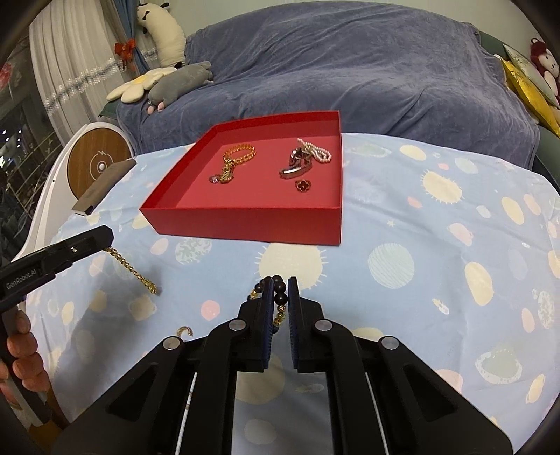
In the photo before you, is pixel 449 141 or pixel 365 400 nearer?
pixel 365 400

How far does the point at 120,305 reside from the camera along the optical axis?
195 mm

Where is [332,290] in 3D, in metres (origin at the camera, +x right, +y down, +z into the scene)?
(0.045, 0.054, 0.175)

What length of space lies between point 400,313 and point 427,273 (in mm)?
49

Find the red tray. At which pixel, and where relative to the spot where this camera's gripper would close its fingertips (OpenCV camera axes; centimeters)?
[244,224], offset (-3.5, -4.0, 7.6)

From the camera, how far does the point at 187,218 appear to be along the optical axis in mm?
221

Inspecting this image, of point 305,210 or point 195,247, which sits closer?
point 305,210

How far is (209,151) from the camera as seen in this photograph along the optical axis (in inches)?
14.55

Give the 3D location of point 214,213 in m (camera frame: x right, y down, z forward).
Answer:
(-0.063, -0.014, 0.203)

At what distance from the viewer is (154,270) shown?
0.732ft

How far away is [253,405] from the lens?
119 mm

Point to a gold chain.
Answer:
[134,271]

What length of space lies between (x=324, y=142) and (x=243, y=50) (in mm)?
1193

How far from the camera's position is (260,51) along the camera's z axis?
2.987 ft

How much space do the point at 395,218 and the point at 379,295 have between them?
91mm

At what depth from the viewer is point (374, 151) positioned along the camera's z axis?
0.298 meters

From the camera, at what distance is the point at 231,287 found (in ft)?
0.635

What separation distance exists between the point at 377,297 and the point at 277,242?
112mm

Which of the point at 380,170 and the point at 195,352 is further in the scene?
the point at 380,170
